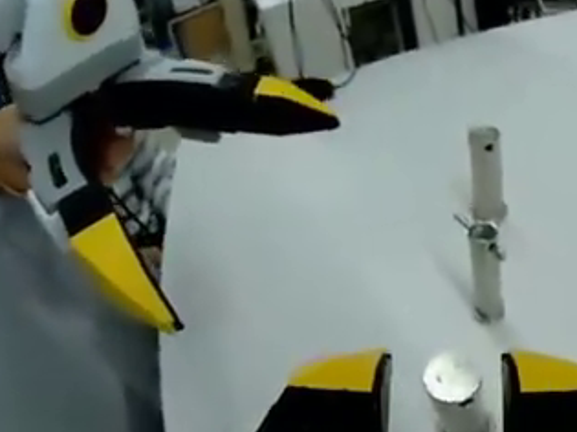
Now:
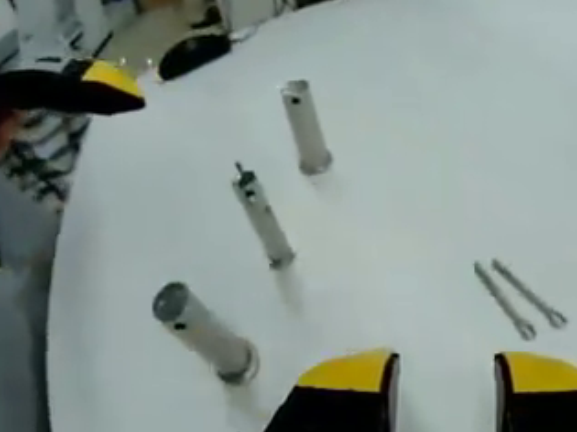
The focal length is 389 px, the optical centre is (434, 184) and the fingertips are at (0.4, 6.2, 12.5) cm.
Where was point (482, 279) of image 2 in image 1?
out of view
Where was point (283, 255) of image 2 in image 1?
[495, 308]
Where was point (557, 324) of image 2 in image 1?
out of view
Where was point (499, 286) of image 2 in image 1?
out of view
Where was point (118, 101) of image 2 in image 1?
[300, 119]
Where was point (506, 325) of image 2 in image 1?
out of view
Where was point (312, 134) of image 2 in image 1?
[494, 183]
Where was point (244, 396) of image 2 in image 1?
out of view
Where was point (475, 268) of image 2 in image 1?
out of view
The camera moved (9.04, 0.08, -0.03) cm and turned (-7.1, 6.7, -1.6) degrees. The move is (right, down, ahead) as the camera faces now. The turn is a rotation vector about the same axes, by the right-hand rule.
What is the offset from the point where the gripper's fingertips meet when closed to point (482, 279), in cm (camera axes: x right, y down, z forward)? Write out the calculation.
Match in image 1: out of view, so can't triangulate
Depth ≈ 19.8 cm
Right of the camera ≈ 2.5 cm
Down from the camera ≈ 5.0 cm
Offset = (right, down, depth) − fingertips = (2.5, 5.0, 19.8) − (0.4, 6.2, 12.5) = (2.1, -1.2, 7.3) cm
Would closing now pinch that exact spot? no
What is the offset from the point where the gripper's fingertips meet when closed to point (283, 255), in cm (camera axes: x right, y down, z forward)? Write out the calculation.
Match in image 1: (495, 308)
Lens distortion: too large to triangulate
Depth ≈ 20.3 cm
Right of the camera ≈ -8.5 cm
Down from the camera ≈ 4.0 cm
Offset = (right, down, depth) − fingertips = (-8.5, 4.0, 20.3) − (0.4, 6.2, 12.5) = (-8.9, -2.2, 7.8) cm
Would closing now pinch that exact spot? no
